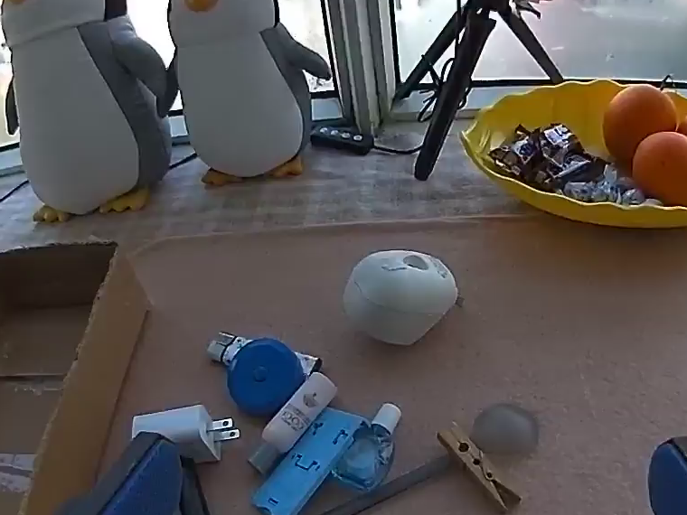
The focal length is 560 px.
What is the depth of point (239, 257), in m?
0.445
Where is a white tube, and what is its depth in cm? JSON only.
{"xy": [300, 414], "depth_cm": 31.6}
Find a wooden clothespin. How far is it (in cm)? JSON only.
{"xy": [481, 468], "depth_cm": 28.7}
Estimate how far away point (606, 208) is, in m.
0.384
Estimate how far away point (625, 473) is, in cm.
28.9
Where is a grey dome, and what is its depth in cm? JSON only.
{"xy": [506, 429], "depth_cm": 31.5}
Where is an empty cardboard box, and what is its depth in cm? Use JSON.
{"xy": [4, 400], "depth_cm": 34.1}
